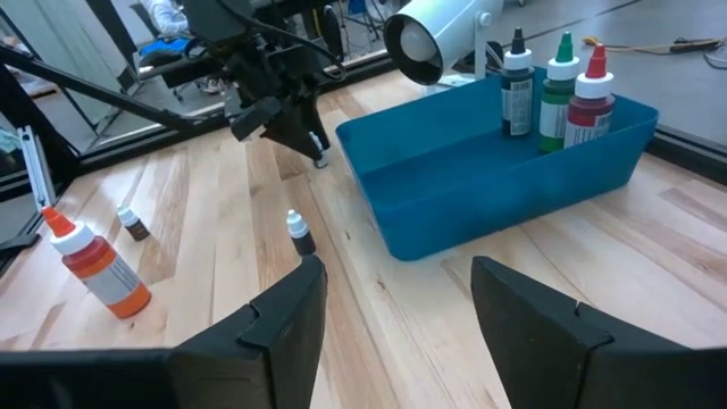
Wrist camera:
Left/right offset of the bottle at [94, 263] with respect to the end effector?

left 0.240 m

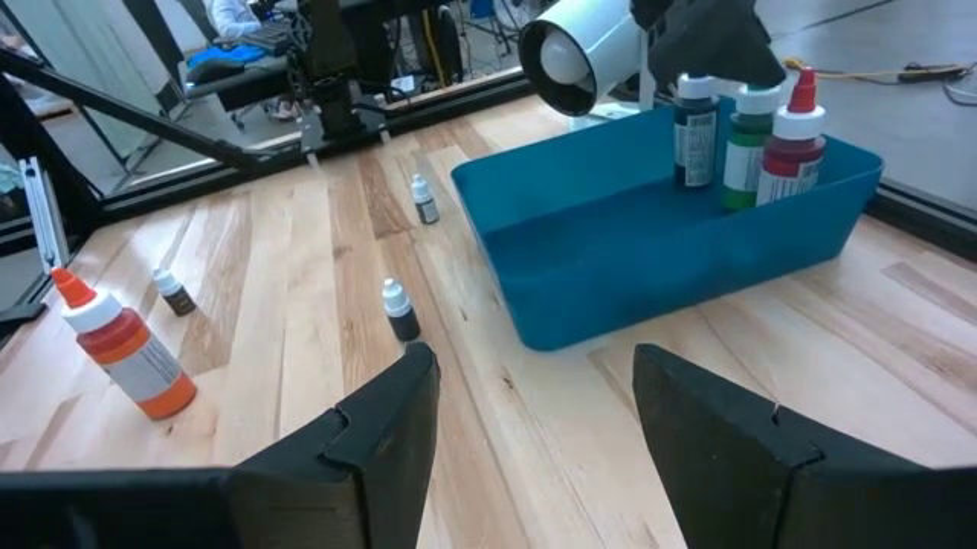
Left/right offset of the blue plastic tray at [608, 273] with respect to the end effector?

right 0.058 m

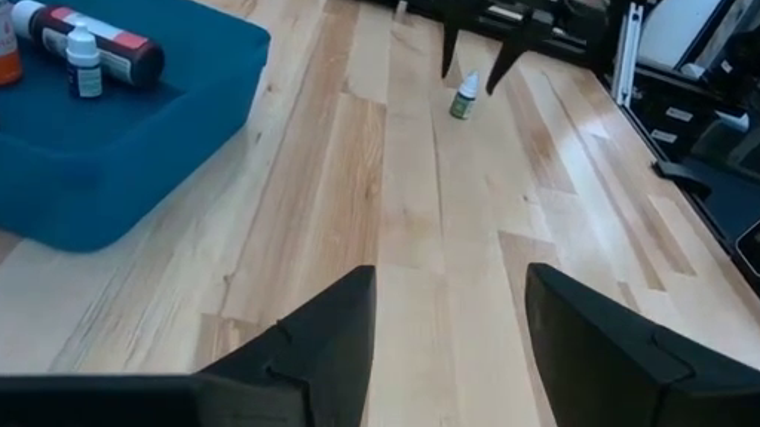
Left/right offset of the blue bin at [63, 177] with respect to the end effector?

left 0.152 m

